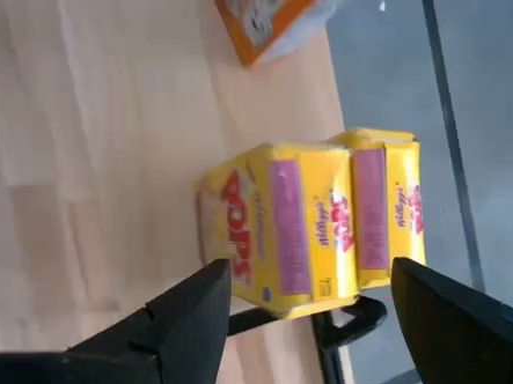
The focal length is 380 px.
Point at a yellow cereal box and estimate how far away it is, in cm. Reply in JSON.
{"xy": [275, 202], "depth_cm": 15.4}
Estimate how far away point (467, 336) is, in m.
0.069
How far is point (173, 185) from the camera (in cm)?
25.5
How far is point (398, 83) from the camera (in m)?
1.670
